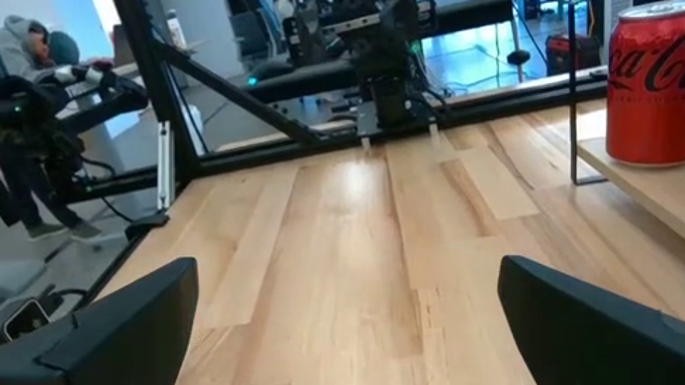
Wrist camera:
### By how much, and which way, is the red can off to the side of the gripper? In cm, please. Roughly is fine. Answer in JSON. Use signs: + is right.
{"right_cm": 24}

### Along the gripper's forward direction, how far do the fingertips have left to the red can? In cm, please. Roughly is fine. Answer in JSON.
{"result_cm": 25}

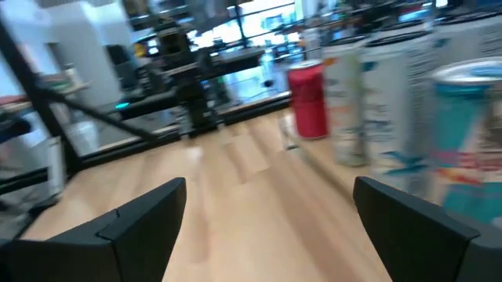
### By how much, and which way, is the red can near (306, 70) off to the side of the gripper? In cm, please. Roughly is fine. Answer in JSON. Positive means right.
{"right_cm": 7}

### Along the gripper's forward direction, how far do the fingertips have left to the red can? In cm, please. Roughly is fine. Answer in JSON.
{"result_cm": 30}

